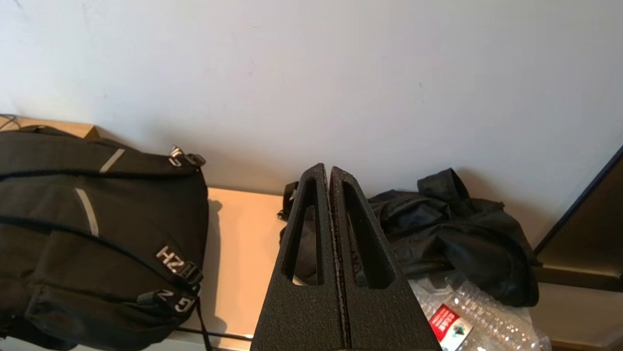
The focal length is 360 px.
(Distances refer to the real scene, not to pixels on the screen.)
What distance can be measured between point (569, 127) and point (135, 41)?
2.532ft

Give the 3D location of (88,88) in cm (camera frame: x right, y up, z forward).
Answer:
(-43.9, 17.0, 69.8)

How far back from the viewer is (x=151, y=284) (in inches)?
19.07

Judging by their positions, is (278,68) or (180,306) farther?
(278,68)

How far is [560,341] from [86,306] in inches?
53.88

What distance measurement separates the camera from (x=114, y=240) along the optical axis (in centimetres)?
47.9

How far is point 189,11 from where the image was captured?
0.577 meters

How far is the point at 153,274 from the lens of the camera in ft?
1.610

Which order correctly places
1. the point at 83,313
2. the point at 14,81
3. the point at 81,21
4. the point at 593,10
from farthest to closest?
the point at 14,81 → the point at 81,21 → the point at 593,10 → the point at 83,313

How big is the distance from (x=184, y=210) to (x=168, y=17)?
0.318 meters

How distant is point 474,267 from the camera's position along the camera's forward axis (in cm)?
61.4

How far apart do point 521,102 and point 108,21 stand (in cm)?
71.1

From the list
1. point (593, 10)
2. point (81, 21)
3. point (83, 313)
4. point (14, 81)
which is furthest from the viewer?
point (14, 81)

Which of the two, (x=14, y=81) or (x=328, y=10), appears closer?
(x=328, y=10)

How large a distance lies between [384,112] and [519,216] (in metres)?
0.417

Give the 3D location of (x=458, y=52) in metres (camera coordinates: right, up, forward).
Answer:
(0.230, 0.191, 0.578)

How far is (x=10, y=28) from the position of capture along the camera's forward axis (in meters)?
0.625

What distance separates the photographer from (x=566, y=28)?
539mm

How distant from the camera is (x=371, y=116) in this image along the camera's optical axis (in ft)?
2.209

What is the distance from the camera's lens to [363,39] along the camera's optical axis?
1.903 ft

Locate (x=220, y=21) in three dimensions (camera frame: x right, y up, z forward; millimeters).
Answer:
(-147, 246, 583)

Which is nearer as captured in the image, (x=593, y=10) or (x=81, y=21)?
(x=593, y=10)

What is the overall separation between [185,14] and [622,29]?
2.124 feet
